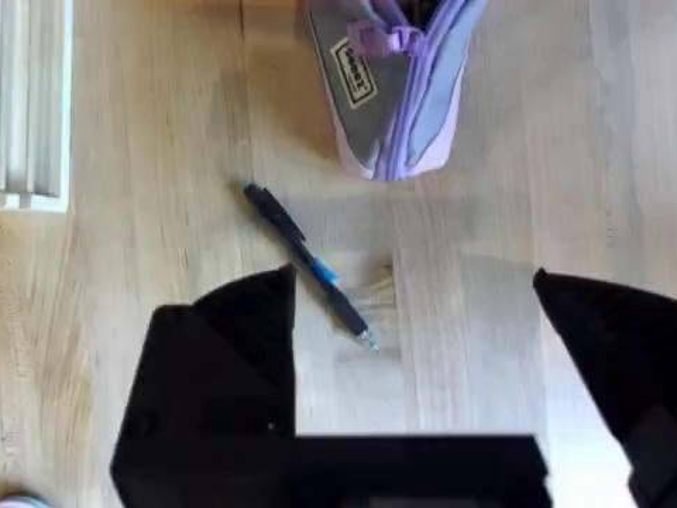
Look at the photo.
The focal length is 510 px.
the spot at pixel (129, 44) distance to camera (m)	0.37
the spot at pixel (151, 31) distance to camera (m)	0.37
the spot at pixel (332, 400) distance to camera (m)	0.36
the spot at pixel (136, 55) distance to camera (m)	0.37
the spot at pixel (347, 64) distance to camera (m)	0.31
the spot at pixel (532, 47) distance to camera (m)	0.36
